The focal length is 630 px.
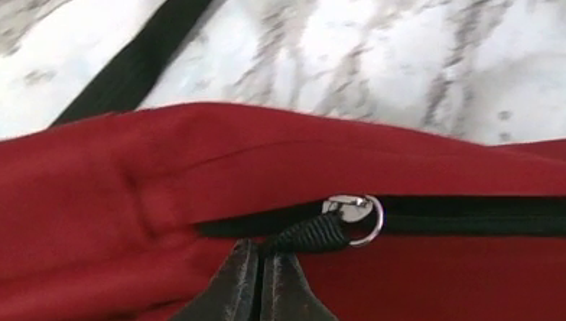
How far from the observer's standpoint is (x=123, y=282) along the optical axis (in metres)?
0.171

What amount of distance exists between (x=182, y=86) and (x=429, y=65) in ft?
0.429

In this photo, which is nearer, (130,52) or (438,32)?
(130,52)

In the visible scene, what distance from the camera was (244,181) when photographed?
162 millimetres

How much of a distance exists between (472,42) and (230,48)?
133 millimetres

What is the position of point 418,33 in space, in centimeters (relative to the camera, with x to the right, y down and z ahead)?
(7.3, -6.8, 33.8)

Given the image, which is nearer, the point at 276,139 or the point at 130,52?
the point at 276,139

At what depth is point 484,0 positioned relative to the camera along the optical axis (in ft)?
1.147

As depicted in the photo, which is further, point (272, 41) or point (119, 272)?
point (272, 41)

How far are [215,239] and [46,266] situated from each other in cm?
5.2

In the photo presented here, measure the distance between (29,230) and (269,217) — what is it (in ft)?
0.237

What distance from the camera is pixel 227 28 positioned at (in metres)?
0.322

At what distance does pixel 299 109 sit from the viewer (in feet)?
1.042

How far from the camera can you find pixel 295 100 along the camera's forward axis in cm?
31.8

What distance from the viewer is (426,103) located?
0.329 m

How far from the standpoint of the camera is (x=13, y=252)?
7.07 inches

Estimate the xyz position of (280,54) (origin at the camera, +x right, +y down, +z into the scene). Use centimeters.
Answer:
(-0.1, -5.4, 32.3)

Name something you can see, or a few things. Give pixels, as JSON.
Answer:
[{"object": "black zipper pull cord", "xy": [314, 233]}]
